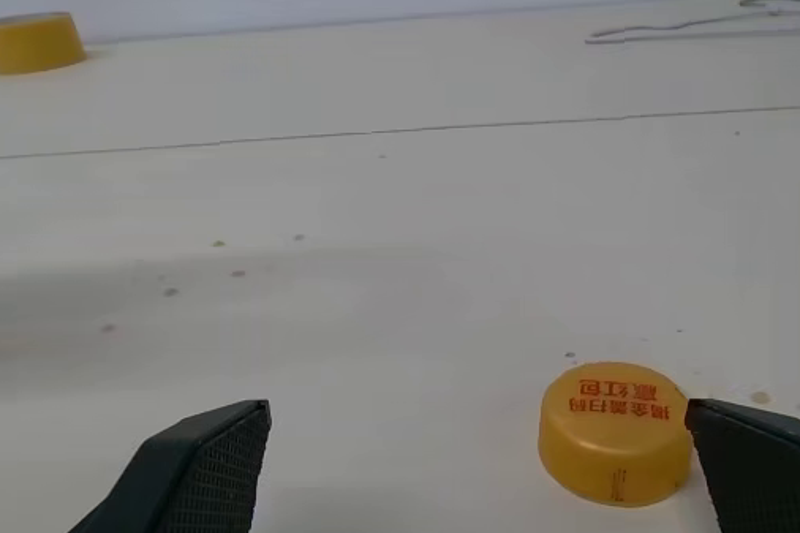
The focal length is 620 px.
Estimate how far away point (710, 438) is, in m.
0.095
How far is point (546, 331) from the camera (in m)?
0.169
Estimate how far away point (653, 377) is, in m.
0.134
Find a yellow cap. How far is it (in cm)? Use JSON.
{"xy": [615, 430], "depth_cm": 12.3}
